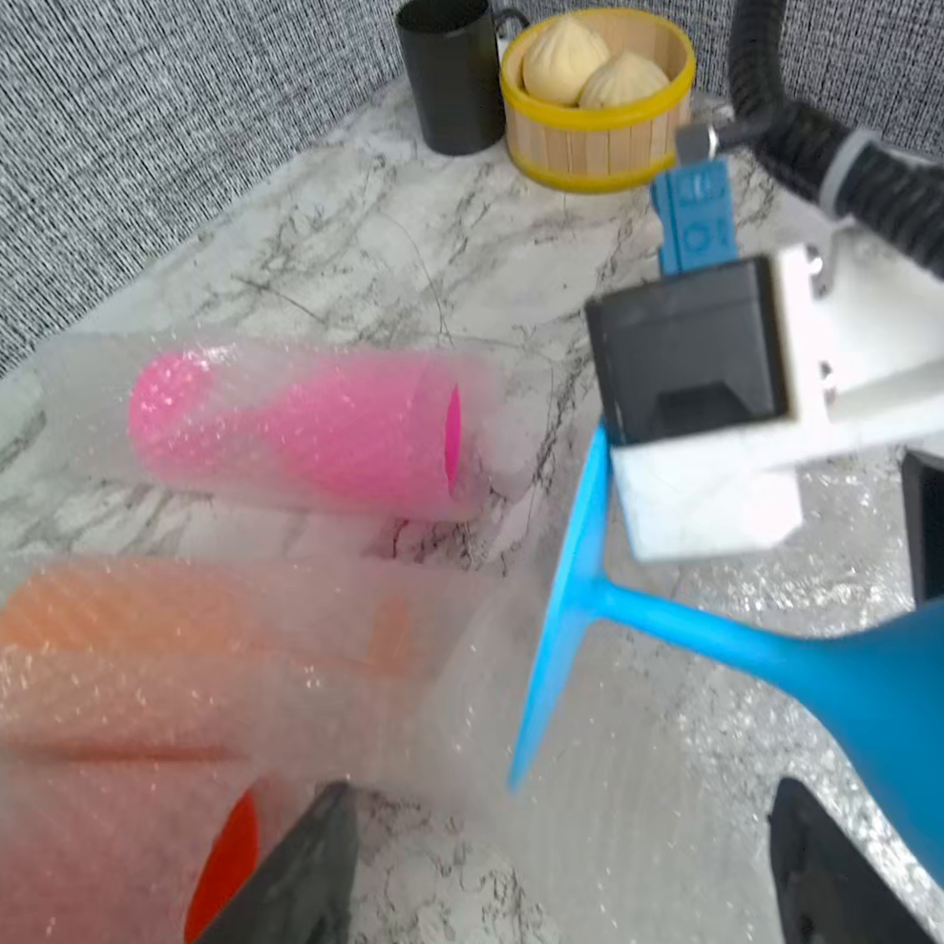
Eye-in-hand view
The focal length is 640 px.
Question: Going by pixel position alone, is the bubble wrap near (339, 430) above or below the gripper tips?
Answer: above

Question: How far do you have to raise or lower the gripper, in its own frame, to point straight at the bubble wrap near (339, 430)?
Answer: down by 5.1 centimetres

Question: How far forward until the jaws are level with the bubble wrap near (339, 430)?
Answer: 23.2 centimetres

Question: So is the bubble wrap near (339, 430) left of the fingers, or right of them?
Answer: left

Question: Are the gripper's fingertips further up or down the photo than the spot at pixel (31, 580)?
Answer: down

